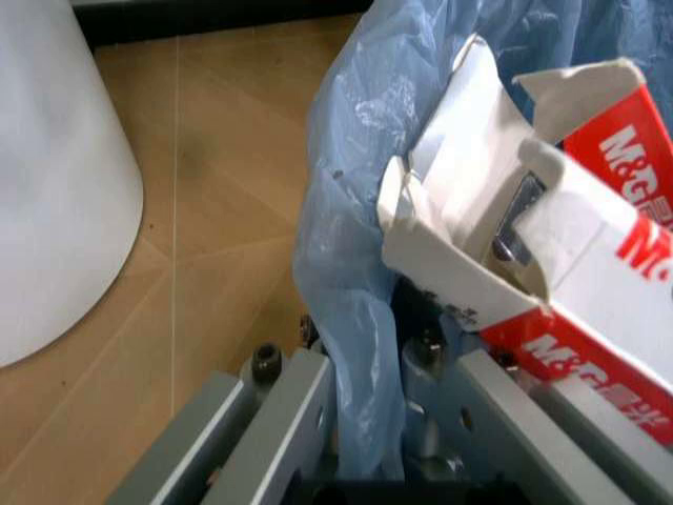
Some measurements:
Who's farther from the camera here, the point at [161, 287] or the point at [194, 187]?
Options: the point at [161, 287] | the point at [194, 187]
the point at [194, 187]
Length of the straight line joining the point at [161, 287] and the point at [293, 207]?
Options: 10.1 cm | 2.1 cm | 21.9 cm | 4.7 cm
21.9 cm
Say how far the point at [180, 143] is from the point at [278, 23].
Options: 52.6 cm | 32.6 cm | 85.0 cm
32.6 cm
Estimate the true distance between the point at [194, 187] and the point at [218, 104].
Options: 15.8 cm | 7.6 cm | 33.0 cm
15.8 cm
